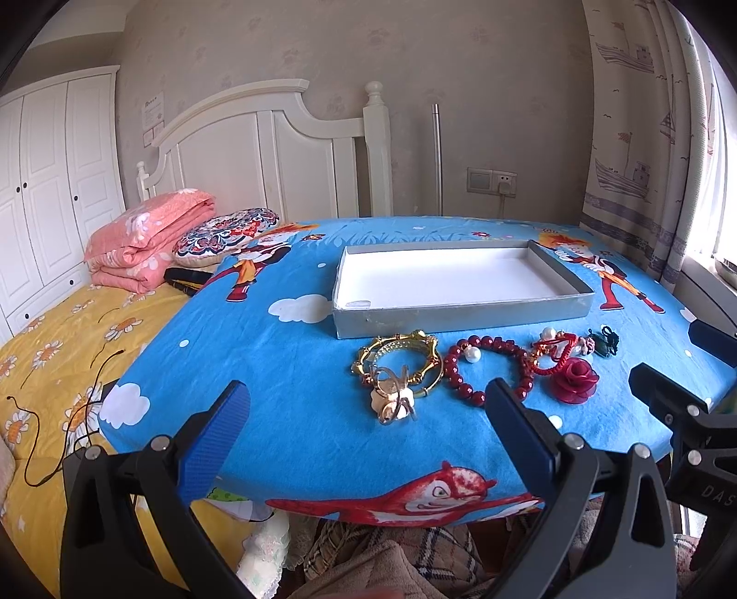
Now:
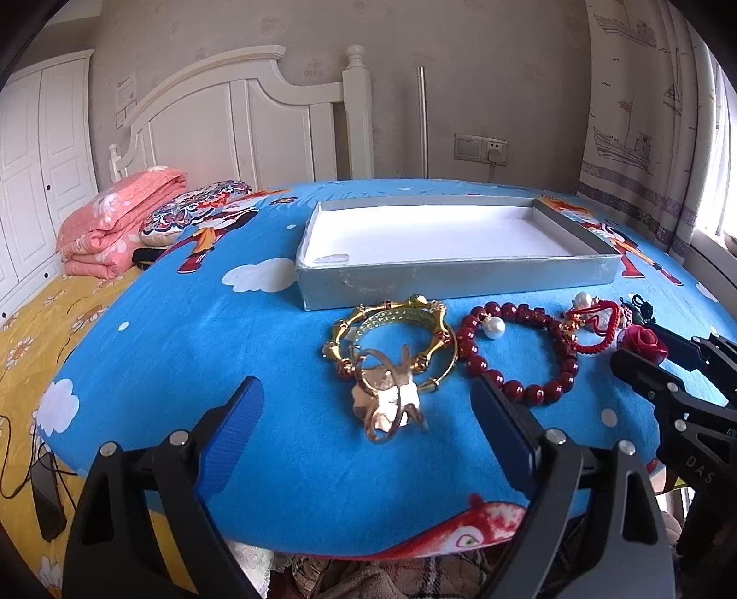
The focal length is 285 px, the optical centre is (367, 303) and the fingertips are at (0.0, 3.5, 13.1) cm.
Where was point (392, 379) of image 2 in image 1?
[396, 387]
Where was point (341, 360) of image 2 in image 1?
[364, 374]
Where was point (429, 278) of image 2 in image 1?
[428, 317]
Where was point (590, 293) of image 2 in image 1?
[558, 327]
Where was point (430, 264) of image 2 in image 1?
[429, 308]
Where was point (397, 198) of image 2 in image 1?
[410, 244]
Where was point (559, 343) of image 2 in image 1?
[521, 367]
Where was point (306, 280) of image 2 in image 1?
[339, 317]
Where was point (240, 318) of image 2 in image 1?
[287, 343]
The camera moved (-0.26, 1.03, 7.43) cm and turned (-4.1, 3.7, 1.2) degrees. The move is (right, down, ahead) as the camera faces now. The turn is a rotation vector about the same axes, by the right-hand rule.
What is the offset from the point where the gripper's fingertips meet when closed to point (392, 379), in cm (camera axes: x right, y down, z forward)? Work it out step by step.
In image 1: (396, 387)
Lens distortion: too large to triangulate
Depth by eye ≈ 11.8 cm
Right of the camera = (x − centre x) × depth / focal length = (392 − 367) × 11.8 / 285 = 1.0 cm
Down from the camera = (y − centre y) × depth / focal length = (379 − 303) × 11.8 / 285 = 3.1 cm
Offset = (right, down, depth) − fingertips = (1.0, 3.1, 11.8) − (0.0, 3.5, 13.1) = (1.0, -0.4, -1.3) cm
If I closed now, would that point be between the fingertips? yes
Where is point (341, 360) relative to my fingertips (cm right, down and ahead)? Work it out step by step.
In image 1: (364, 374)
Lens distortion: small
Without the rotation = (364, 374) rotated by (4.1, -3.7, -1.2) degrees = (347, 353)
Shift in y = 353 − 360 = -7 px, too small to triangulate
Depth by eye ≈ 14.6 cm
Right of the camera = (x − centre x) × depth / focal length = (341 − 367) × 14.6 / 285 = -1.3 cm
Down from the camera = (y − centre y) × depth / focal length = (360 − 303) × 14.6 / 285 = 2.9 cm
Offset = (right, down, depth) − fingertips = (-1.3, 2.9, 14.6) − (0.0, 3.5, 13.1) = (-1.3, -0.6, 1.5) cm
If I closed now, would that point be between the fingertips? no
